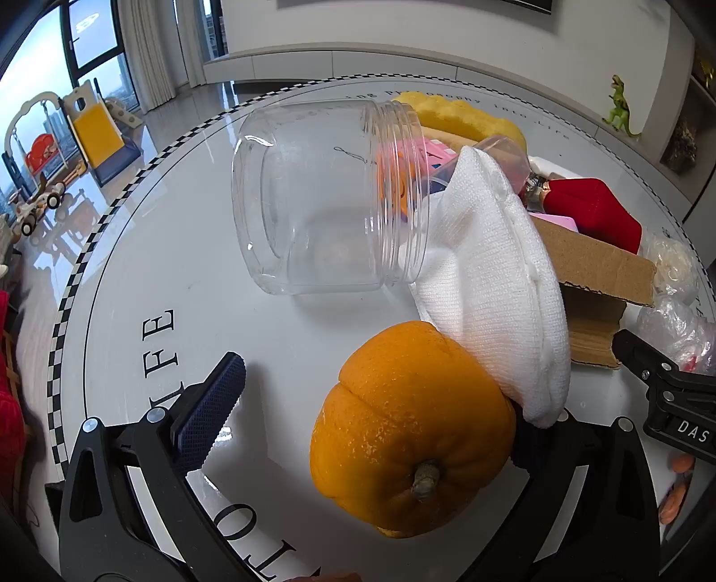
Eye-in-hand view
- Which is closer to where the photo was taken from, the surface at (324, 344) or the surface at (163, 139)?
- the surface at (324, 344)
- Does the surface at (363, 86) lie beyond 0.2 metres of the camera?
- yes
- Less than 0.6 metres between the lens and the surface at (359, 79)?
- yes
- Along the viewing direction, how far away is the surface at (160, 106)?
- about 1.937 metres
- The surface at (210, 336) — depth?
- about 0.119 metres
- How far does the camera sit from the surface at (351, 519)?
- about 0.076 metres
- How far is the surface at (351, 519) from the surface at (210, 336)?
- about 0.102 metres
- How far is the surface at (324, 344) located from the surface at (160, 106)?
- about 3.446 metres
